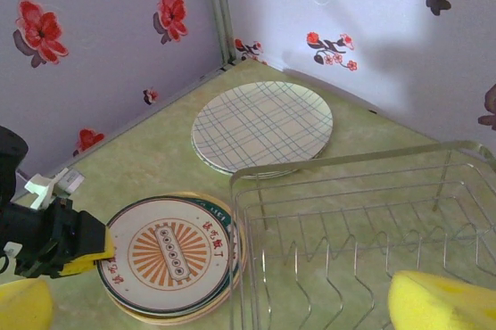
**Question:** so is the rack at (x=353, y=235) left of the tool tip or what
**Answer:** No.

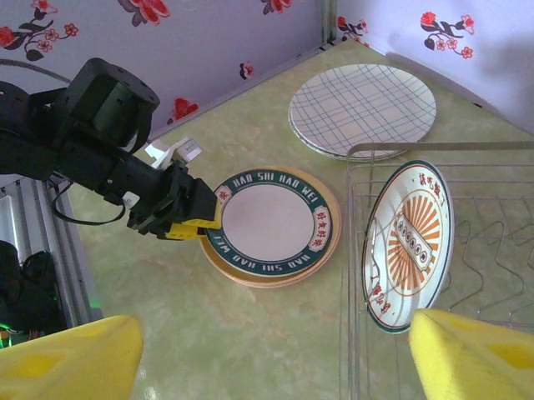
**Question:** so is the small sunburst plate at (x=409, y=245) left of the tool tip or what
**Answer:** No.

